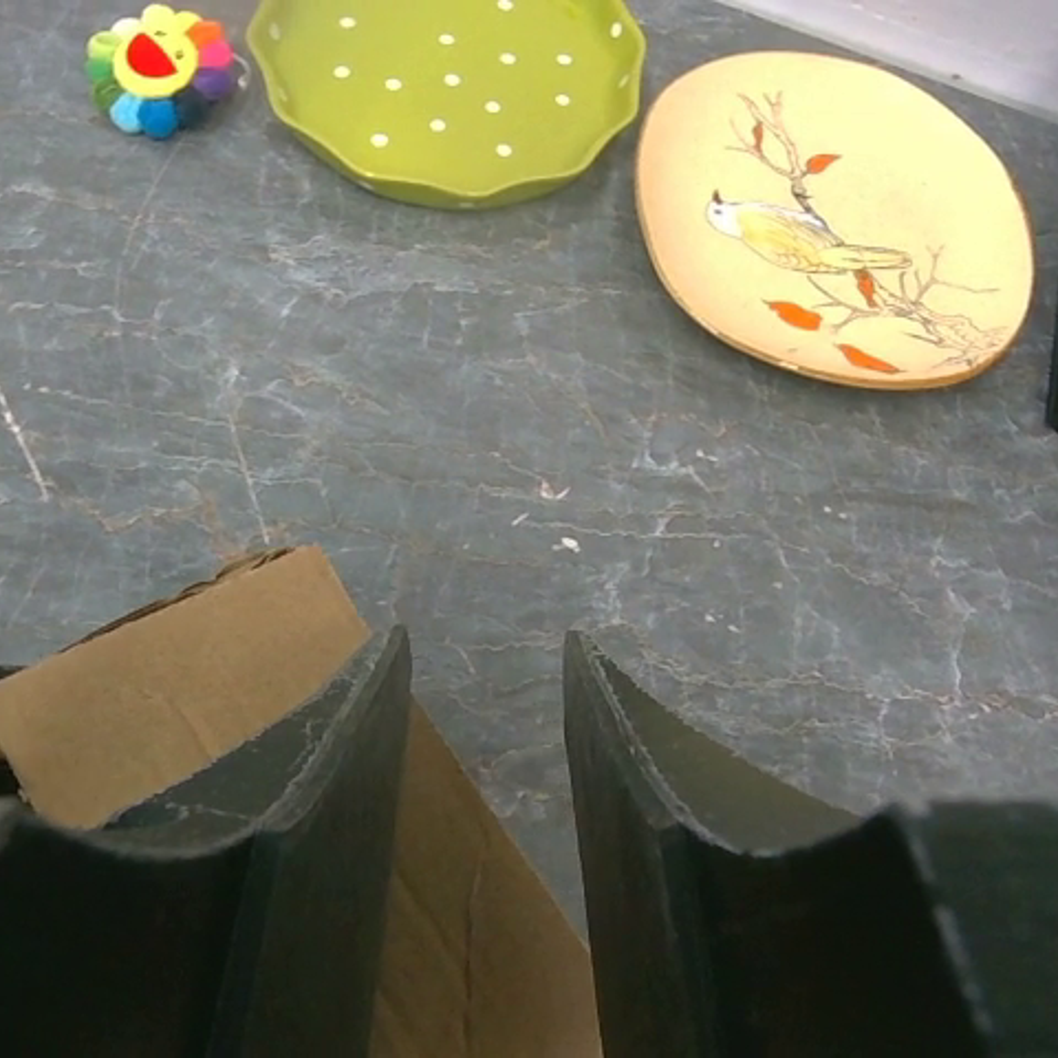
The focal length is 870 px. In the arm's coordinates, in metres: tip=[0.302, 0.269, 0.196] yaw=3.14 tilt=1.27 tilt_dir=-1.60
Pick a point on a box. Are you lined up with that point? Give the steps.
Box: at (486, 964)
Where the gripper would land if lowered straight down: (439, 783)
Error right in the image ≈ 0.002 m
Error up in the image ≈ -0.050 m
Image right, in the arm's axes = (cos(yaw), sin(yaw)) = (cos(3.14), sin(3.14)) = (-1.000, 0.002)
Image up, in the arm's axes = (-sin(yaw), cos(yaw)) = (-0.002, -1.000)
Move = error right × image right + error up × image up = 0.002 × (-1.000, 0.002) + (-0.050) × (-0.002, -1.000) = (-0.002, 0.050) m
New position = tip + move = (0.302, 0.269) + (-0.002, 0.050) = (0.300, 0.319) m
Distance to move = √((-0.002)² + 0.050²) = 0.050 m
Lined up (within 0.02 m)? 0.050 ≥ 0.02, so no
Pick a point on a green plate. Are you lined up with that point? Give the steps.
Green plate: at (450, 104)
Where the gripper would land if lowered straight down: (439, 783)
Error right in the image ≈ -0.001 m
Error up in the image ≈ 0.322 m
Image right, in the arm's axes = (cos(yaw), sin(yaw)) = (cos(3.14), sin(3.14)) = (-1.000, 0.002)
Image up, in the arm's axes = (-sin(yaw), cos(yaw)) = (-0.002, -1.000)
Move = error right × image right + error up × image up = -0.001 × (-1.000, 0.002) + 0.322 × (-0.002, -1.000) = (0.000, -0.322) m
New position = tip + move = (0.302, 0.269) + (0.000, -0.322) = (0.302, -0.053) m
Distance to move = √(0.000² + (-0.322)²) = 0.322 m
Lined up (within 0.02 m)? 0.322 ≥ 0.02, so no
